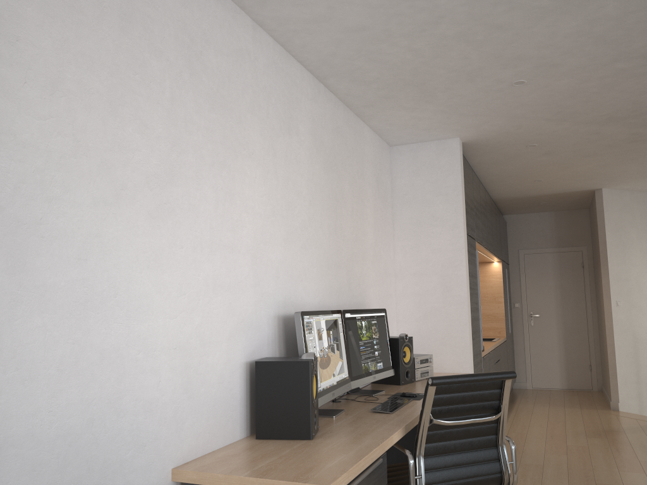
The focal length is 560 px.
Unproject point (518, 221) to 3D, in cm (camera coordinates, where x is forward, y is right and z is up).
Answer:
(884, 308, 33)

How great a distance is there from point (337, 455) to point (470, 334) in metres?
2.75

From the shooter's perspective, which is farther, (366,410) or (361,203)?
(361,203)

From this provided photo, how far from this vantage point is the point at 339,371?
10.1ft

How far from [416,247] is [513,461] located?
2357mm

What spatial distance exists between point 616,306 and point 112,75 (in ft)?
22.0

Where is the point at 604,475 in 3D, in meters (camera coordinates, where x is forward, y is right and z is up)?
(4.22, 2.11, -1.75)

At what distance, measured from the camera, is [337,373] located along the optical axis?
3048 millimetres

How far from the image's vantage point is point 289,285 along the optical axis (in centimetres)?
291

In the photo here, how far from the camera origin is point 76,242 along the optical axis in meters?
1.64

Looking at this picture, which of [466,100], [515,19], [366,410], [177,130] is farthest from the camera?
[466,100]

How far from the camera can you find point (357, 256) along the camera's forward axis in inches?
155

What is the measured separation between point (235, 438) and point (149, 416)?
0.58m

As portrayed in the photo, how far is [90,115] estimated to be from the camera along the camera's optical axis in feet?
5.64

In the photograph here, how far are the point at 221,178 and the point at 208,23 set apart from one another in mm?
654

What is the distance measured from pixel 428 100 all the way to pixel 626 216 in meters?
4.53

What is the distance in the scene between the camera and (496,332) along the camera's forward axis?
25.1ft

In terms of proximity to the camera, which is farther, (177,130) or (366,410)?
(366,410)

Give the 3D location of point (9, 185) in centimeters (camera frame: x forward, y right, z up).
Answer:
(145, -81, 15)

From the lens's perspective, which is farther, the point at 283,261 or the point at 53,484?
the point at 283,261

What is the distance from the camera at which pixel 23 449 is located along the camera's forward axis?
4.71ft

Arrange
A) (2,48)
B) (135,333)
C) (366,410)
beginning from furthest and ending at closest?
(366,410) > (135,333) > (2,48)

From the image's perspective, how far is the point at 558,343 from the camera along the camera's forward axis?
8.44 metres
